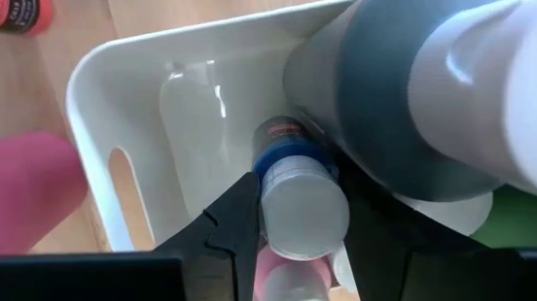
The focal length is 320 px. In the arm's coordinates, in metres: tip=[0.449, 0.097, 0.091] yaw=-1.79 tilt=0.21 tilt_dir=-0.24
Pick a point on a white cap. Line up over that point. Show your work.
White cap: pixel (304, 204)
Where the gripper would land: (306, 187)
Error right in the picture ≈ -0.003 m
Error up in the picture ≈ 0.002 m
Picture right, in the arm's axes = (cos(yaw), sin(yaw)) = (cos(-1.79), sin(-1.79)) = (-0.217, -0.976)
Picture up, in the arm's axes = (-sin(yaw), cos(yaw)) = (0.976, -0.217)
Move = error right × picture right + error up × picture up = -0.003 × (-0.217, -0.976) + 0.002 × (0.976, -0.217) = (0.003, 0.002) m
Target = tip + move = (0.449, 0.097) + (0.003, 0.002) = (0.452, 0.099) m
Length of the move = √(0.003² + 0.002²) = 0.004 m
Lined up before the move (within 0.02 m)? 0.004 < 0.02, so yes
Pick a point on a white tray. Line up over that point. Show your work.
White tray: pixel (174, 89)
Where the gripper would land: (306, 187)
Error right in the picture ≈ -0.072 m
Error up in the picture ≈ 0.032 m
Picture right, in the arm's axes = (cos(yaw), sin(yaw)) = (cos(-1.79), sin(-1.79)) = (-0.217, -0.976)
Picture up, in the arm's axes = (-sin(yaw), cos(yaw)) = (0.976, -0.217)
Move = error right × picture right + error up × picture up = -0.072 × (-0.217, -0.976) + 0.032 × (0.976, -0.217) = (0.047, 0.063) m
Target = tip + move = (0.449, 0.097) + (0.047, 0.063) = (0.496, 0.160) m
Length of the move = √(0.047² + 0.063²) = 0.079 m
Lined up before the move (within 0.02 m)? 0.079 ≥ 0.02, so no
